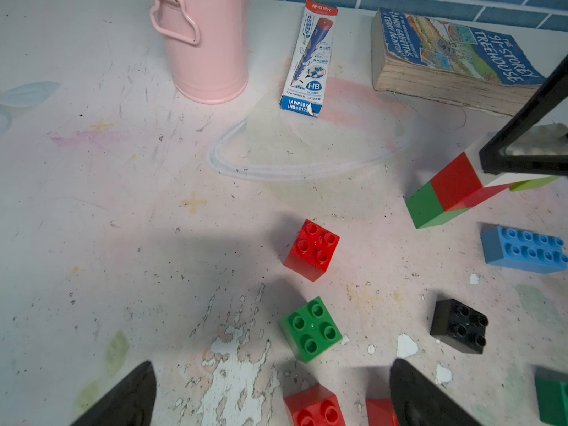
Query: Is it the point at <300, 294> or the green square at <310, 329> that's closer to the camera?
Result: green square at <310, 329>
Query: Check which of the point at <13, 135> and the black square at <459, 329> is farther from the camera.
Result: point at <13, 135>
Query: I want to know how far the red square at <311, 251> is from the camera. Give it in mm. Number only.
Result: 193
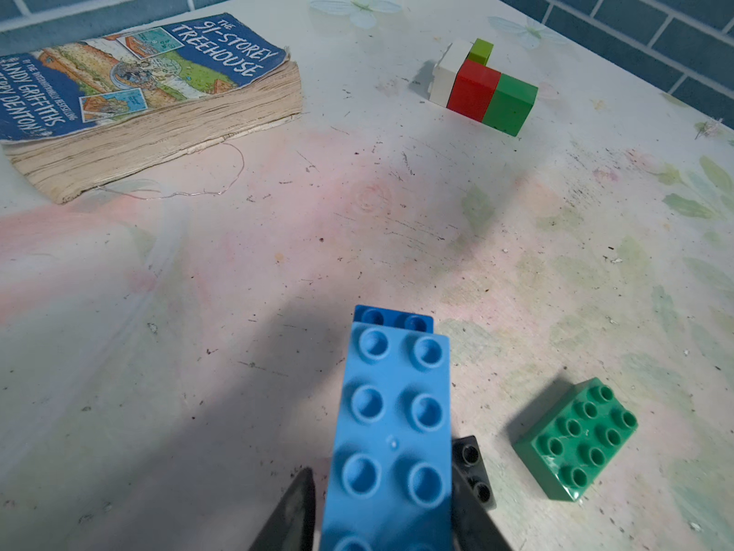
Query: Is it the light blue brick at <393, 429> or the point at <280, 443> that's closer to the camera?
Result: light blue brick at <393, 429>
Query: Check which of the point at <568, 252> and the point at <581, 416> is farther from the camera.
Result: point at <568, 252>
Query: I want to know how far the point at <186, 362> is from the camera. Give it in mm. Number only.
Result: 176
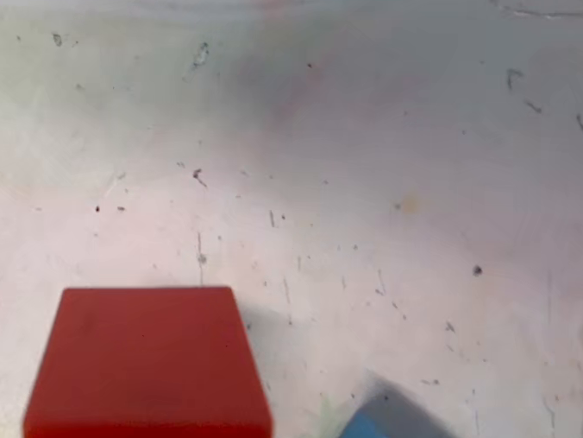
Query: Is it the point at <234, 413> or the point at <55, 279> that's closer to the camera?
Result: point at <234, 413>
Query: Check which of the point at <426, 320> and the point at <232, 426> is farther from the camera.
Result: point at <426, 320>
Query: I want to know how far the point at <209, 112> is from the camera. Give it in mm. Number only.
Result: 197
